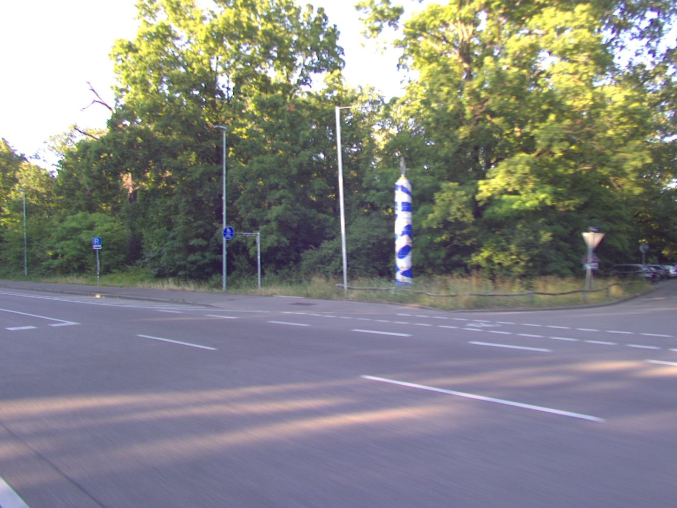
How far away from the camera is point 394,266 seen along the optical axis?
21841 mm

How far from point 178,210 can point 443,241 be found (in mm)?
16307

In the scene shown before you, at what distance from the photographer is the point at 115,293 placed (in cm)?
2763

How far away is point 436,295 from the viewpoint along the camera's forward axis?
1667cm

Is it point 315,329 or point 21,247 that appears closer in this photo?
point 315,329

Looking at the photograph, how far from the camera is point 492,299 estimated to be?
16696 mm

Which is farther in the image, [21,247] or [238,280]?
[21,247]

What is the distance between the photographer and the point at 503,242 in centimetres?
2075

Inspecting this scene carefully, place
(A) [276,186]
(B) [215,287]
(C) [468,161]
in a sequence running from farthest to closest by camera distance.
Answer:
(B) [215,287]
(A) [276,186]
(C) [468,161]

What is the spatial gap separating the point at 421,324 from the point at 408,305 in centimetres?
441

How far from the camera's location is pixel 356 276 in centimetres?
2263

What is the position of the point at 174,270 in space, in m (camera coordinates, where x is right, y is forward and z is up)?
(-10.80, 30.49, -1.07)

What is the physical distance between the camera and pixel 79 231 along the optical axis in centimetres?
4271

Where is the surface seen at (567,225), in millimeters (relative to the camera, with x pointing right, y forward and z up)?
(12331, 24977, 1501)

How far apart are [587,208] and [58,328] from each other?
28.0 m

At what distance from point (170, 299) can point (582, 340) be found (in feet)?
61.5

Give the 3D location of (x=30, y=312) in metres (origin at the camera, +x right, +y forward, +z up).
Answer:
(-10.42, 15.64, -1.92)

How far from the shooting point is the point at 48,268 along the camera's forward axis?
4387 centimetres

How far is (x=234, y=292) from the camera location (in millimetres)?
23774

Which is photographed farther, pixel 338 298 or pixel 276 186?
pixel 276 186

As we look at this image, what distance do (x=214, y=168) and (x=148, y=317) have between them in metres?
14.9

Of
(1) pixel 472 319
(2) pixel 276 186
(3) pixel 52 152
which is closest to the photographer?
(1) pixel 472 319

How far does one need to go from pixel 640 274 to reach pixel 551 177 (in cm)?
997
